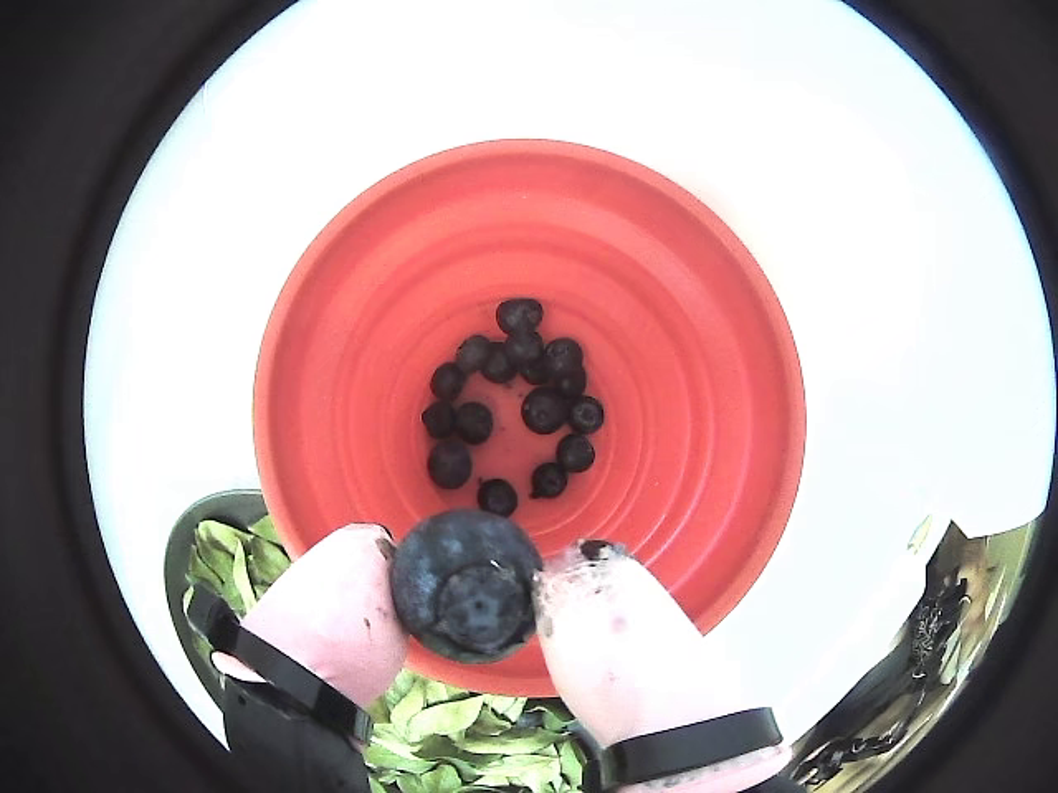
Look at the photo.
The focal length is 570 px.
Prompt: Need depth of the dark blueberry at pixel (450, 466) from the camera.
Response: 0.197 metres

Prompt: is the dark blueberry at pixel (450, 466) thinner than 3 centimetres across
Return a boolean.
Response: True

